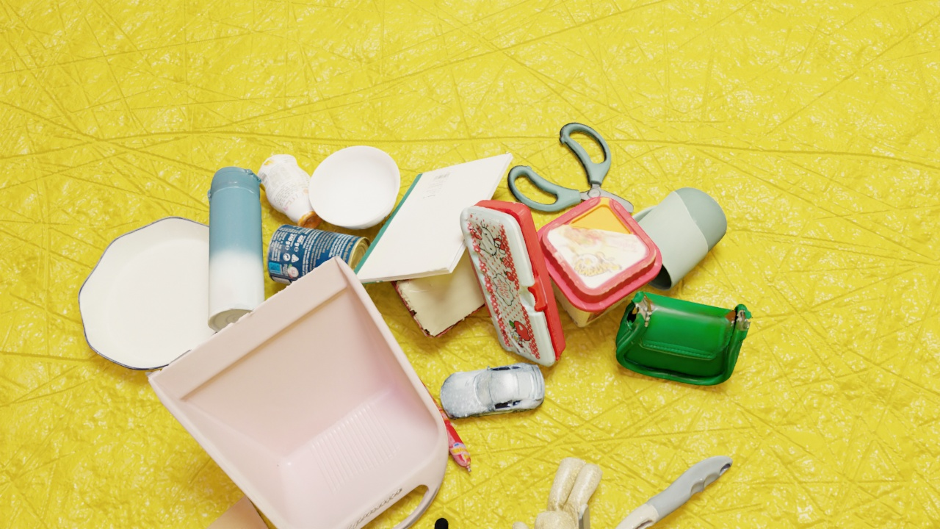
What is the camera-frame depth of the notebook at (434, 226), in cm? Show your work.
Opposite edges: (359, 279), (511, 155)
True size across the line of sight ~ 23.6 cm
Size in the image = sqrt((511 - 359)**2 + (279 - 155)**2) = 196 px
Focal length ~ 670 px
Distance = focal length * true size / size in the image = 670 * 23.6 / 196 = 80.7 cm
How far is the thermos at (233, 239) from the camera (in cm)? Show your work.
Opposite edges: (234, 166), (234, 322)
True size across the line of sight ~ 19.0 cm
Size in the image = 322 - 166 = 156 px
Distance = focal length * true size / size in the image = 670 * 19.0 / 156 = 81.6 cm
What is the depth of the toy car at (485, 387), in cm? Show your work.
Opposite edges: (439, 399), (544, 384)
True size across the line of sight ~ 12.1 cm
Size in the image = sqrt((544 - 439)**2 + (399 - 384)**2) = 106 px
Distance = focal length * true size / size in the image = 670 * 12.1 / 106 = 76.5 cm
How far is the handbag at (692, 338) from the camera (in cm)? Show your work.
Opposite edges: (617, 331), (740, 347)
True size across the line of sight ~ 13.4 cm
Size in the image = sqrt((740 - 617)**2 + (347 - 331)**2) = 124 px
Distance = focal length * true size / size in the image = 670 * 13.4 / 124 = 72.4 cm
